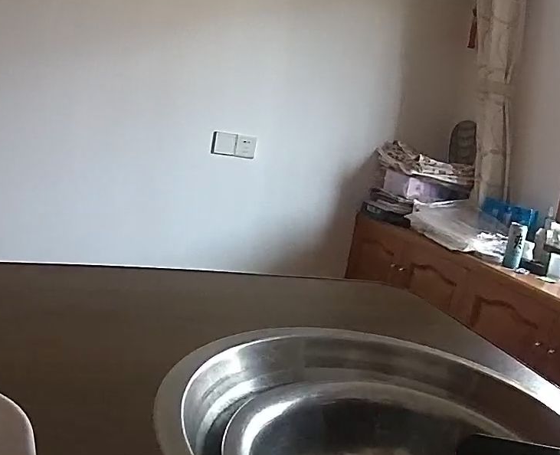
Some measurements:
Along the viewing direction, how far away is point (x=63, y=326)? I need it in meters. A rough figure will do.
I'd estimate 0.35m.
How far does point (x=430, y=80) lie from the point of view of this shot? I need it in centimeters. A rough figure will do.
Looks like 239cm.
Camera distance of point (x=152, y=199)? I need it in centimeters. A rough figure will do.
That's 209cm.
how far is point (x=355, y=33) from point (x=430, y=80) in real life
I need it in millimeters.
That's roughly 406mm.
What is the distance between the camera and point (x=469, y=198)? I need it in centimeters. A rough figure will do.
Looks like 217cm.
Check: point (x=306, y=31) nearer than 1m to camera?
no
